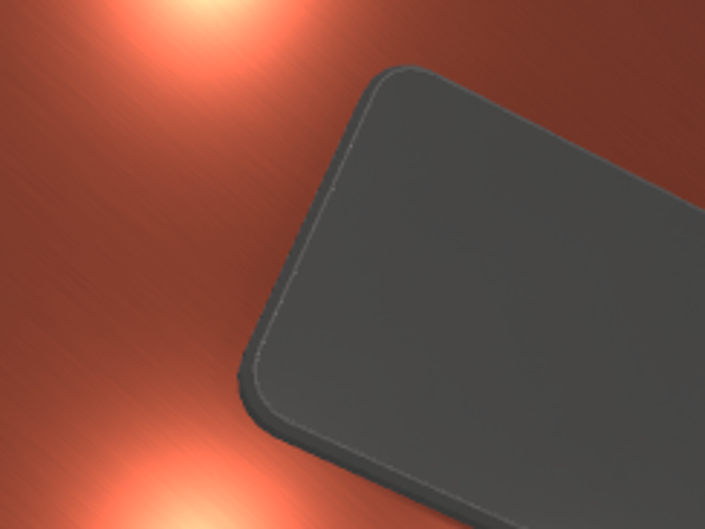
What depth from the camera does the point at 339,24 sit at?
166mm

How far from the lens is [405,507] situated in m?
0.138

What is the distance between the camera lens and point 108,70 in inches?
5.92

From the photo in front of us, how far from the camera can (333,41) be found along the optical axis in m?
0.164

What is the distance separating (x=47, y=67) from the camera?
147 millimetres

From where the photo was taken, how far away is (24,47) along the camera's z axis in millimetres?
148

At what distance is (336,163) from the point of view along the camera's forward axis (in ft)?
0.483

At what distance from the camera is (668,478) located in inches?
5.62
